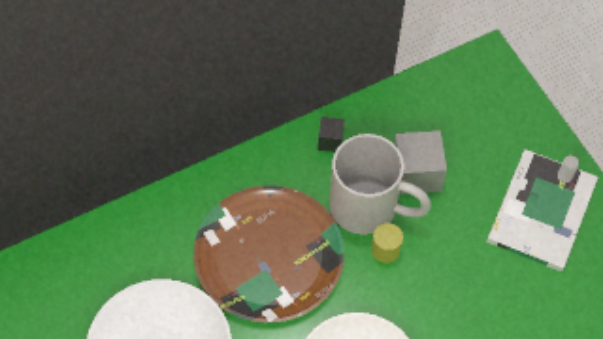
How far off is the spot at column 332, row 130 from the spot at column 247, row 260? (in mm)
176 mm
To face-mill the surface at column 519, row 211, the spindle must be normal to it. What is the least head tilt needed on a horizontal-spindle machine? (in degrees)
89 degrees
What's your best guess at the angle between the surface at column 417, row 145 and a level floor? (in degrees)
0 degrees
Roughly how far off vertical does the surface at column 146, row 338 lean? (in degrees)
89 degrees
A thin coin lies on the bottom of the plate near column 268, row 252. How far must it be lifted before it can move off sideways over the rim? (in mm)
9 mm
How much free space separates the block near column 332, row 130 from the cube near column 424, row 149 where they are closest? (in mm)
58 mm
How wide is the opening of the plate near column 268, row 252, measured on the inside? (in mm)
154 mm
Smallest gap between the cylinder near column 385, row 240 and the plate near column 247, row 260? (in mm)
30 mm
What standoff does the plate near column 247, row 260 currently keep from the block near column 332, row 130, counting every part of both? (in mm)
63 mm
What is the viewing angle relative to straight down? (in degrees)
29 degrees
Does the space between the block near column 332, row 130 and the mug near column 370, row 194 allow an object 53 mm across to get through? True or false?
false
